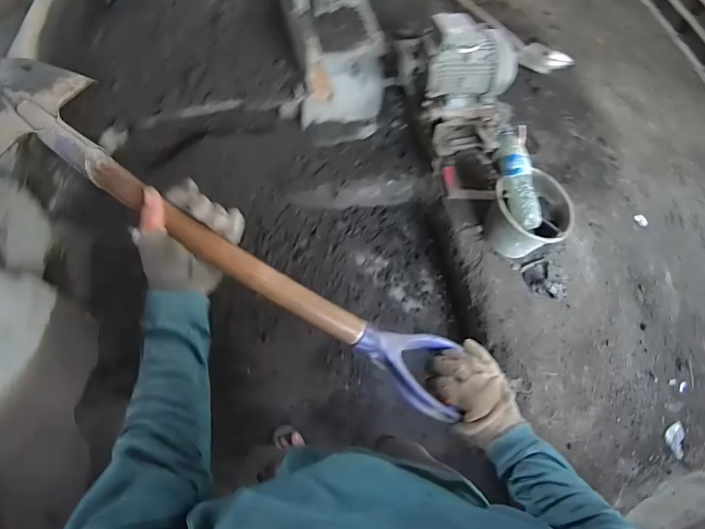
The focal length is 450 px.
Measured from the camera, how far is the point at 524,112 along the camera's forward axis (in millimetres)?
1693

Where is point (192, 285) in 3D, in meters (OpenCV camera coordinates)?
(-0.185, 0.027, 0.491)

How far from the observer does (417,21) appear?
1900 mm

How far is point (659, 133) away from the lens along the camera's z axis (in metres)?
1.67

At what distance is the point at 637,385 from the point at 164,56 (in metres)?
1.62

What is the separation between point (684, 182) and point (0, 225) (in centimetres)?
265.5

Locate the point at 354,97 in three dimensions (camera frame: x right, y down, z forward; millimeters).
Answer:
(1, -588, 1495)

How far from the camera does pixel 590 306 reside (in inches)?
54.00

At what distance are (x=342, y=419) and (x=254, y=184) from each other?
2.849 ft

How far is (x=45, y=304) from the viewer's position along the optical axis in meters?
1.10

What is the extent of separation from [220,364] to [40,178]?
3.177 feet

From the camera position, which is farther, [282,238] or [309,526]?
[282,238]

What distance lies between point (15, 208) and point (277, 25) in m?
1.06

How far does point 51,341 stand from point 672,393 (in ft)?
6.48

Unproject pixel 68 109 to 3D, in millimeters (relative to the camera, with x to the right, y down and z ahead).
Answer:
(-542, -268, 672)

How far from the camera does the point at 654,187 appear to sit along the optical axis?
157.7cm

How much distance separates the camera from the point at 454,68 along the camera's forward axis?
1.25 metres

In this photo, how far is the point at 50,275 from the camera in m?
1.18

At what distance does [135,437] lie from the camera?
395mm
